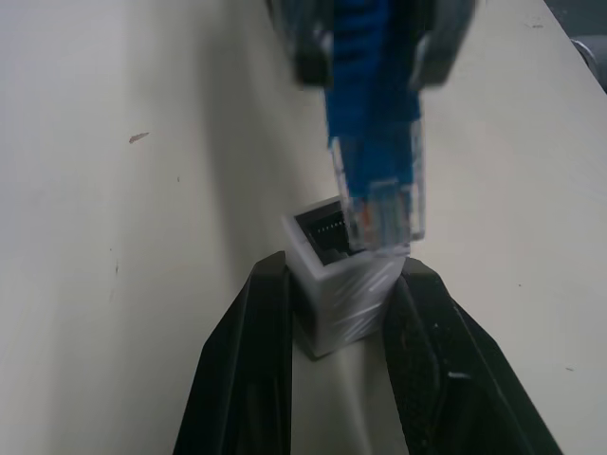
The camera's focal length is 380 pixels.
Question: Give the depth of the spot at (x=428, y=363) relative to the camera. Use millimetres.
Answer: 62

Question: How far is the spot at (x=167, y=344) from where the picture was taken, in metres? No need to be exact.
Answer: 0.10

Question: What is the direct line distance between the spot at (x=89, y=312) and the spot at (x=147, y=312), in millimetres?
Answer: 16

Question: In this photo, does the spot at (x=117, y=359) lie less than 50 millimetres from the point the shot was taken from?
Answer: No.

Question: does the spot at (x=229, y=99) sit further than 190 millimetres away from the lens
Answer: No.

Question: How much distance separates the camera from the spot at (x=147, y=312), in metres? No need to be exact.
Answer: 0.10

